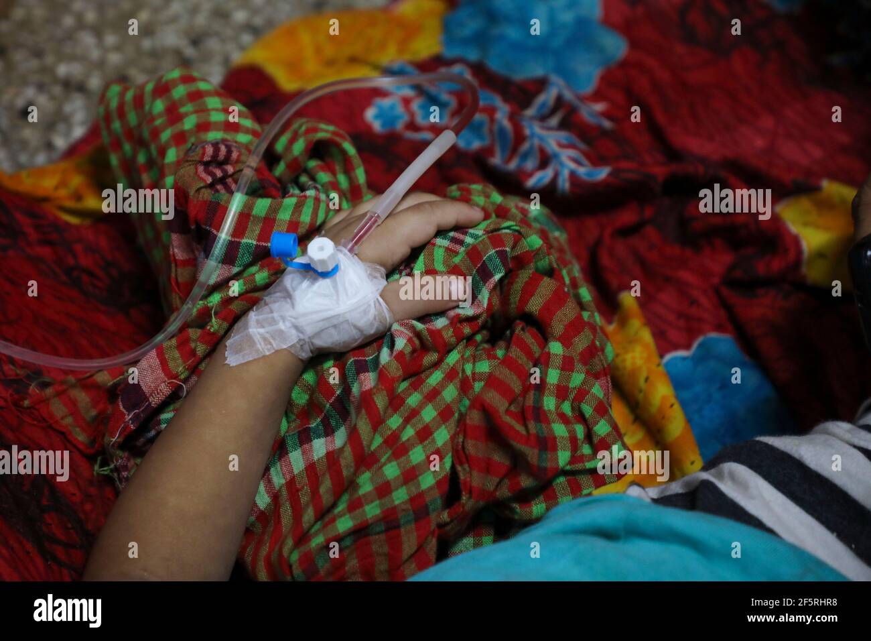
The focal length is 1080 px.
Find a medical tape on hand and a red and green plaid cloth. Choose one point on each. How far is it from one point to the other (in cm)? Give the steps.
Medical tape on hand: at (315, 313), depth ≈ 62.7 cm
Red and green plaid cloth: at (392, 397), depth ≈ 64.1 cm
Gap in the image plane ≈ 6.7 cm
Depth gap = 64.1 - 62.7 = 1.4 cm
Distance = √(gap in the image plane² + depth gap²) = √(6.7² + 1.4²) = 6.8 cm
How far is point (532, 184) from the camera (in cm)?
84.5
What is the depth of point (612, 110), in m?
0.92
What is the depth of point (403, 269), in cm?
69.0
